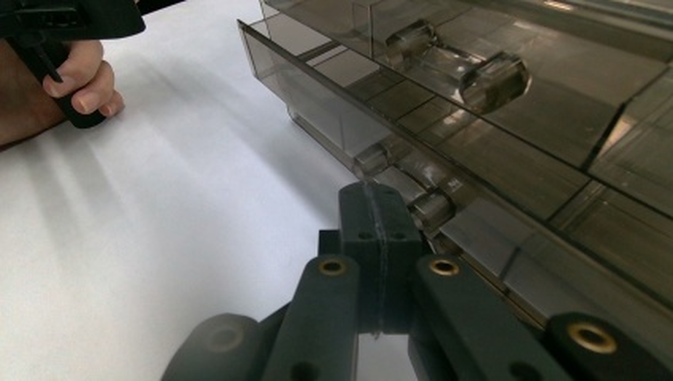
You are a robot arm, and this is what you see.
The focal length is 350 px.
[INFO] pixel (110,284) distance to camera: 0.157 m
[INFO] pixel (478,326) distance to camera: 0.052 m
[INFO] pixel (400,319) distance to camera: 0.075 m
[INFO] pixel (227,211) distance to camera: 0.175 m
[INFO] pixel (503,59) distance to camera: 0.074 m
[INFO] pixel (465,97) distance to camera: 0.079 m
